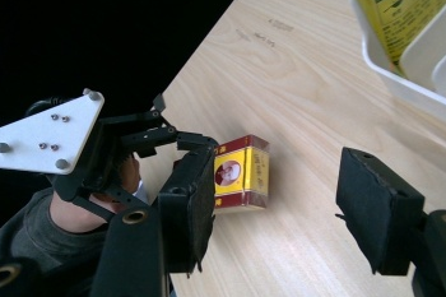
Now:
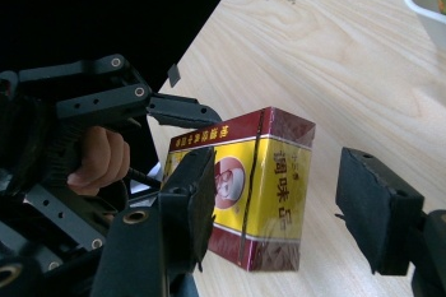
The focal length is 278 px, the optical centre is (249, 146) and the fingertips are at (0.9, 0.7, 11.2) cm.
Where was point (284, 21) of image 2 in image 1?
[265, 60]
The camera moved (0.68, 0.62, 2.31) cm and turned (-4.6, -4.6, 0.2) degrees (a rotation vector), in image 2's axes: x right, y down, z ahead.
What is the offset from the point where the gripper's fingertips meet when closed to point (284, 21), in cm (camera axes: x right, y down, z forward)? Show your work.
Match in image 1: (265, 60)
Lens distortion: small, but the point shifts too little to triangulate reliably
Estimated depth ≈ 29.8 cm
Right of the camera = (x - centre x) · depth / focal length = (284 - 249) · 29.8 / 278 = 3.8 cm
Down from the camera = (y - centre y) · depth / focal length = (21 - 146) · 29.8 / 278 = -13.4 cm
Offset = (right, down, depth) - fingertips = (3.8, -13.4, 29.8) - (0.9, 0.7, 11.2) = (2.9, -14.1, 18.6) cm
Between the fingers? no
